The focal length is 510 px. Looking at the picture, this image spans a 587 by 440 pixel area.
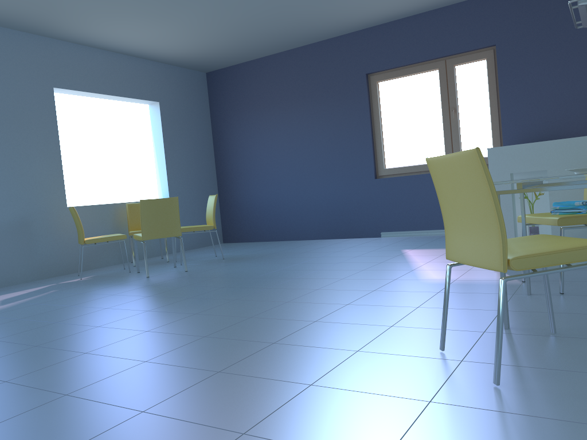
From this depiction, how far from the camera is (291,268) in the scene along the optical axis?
425 centimetres

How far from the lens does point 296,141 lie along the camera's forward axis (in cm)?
668

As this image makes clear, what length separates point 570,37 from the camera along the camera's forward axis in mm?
4935

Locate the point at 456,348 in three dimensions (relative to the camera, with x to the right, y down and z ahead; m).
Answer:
(0.60, 0.47, 1.86)

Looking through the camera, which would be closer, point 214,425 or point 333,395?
point 214,425

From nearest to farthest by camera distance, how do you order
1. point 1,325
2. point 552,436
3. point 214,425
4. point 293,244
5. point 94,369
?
1. point 552,436
2. point 214,425
3. point 94,369
4. point 1,325
5. point 293,244

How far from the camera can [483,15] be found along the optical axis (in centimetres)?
533

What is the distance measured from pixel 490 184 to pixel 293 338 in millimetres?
1100

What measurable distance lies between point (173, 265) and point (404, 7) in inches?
144

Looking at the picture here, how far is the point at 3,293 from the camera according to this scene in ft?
14.6

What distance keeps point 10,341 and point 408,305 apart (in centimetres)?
205

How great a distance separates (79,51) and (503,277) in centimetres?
550

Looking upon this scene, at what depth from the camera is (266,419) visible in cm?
141

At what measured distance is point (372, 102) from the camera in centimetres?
611

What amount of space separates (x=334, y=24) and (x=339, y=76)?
0.66 metres

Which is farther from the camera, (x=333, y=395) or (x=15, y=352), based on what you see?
(x=15, y=352)

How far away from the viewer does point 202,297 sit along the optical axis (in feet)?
10.9

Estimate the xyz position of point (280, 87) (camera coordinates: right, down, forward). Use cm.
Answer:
(-18, -176, 674)

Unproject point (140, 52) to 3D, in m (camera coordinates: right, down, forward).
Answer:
(-1.85, -2.03, 6.14)

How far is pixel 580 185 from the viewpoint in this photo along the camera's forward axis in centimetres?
184

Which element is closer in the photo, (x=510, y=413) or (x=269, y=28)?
(x=510, y=413)

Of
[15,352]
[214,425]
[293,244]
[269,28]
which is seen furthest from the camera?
[293,244]

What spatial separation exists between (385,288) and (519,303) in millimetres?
832
